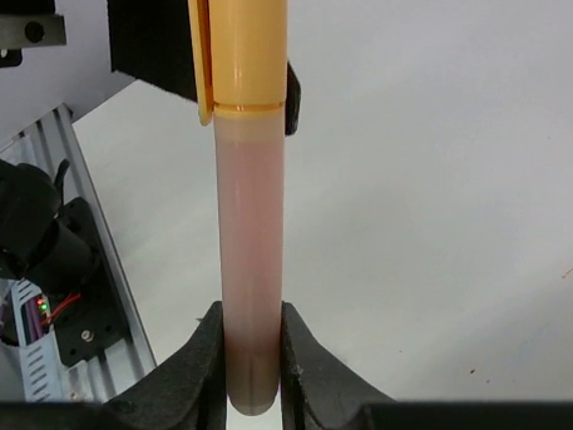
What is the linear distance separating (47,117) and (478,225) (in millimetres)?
591

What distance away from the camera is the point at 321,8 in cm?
61.0

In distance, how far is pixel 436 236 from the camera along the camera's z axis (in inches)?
15.43

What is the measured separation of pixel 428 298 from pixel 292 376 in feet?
0.965

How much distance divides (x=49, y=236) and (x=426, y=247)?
325 millimetres

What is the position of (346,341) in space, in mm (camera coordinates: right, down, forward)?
(45, 96, 367)

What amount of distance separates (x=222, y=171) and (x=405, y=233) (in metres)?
0.323

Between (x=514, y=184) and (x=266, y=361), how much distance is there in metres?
0.339

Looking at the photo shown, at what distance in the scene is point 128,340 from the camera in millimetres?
431

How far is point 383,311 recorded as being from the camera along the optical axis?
37.1 centimetres

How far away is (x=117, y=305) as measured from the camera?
0.445m

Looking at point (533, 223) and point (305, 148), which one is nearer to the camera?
point (533, 223)

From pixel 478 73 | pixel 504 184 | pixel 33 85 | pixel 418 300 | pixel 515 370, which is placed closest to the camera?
pixel 515 370

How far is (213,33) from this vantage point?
89 millimetres

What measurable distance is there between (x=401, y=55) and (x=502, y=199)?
0.202 meters

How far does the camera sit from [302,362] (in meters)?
0.096

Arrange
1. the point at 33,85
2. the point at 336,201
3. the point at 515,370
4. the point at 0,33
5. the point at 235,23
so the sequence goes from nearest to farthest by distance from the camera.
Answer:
the point at 235,23
the point at 0,33
the point at 515,370
the point at 336,201
the point at 33,85

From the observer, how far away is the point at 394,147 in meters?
0.455

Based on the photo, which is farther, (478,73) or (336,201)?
(478,73)

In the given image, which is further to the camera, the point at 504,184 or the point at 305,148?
the point at 305,148

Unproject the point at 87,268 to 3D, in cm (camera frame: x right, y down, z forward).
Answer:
(-19.6, 5.3, 46.8)

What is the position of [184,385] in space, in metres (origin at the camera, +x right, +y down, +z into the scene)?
(-0.018, 0.030, 0.084)

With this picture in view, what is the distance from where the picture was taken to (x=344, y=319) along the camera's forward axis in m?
0.378
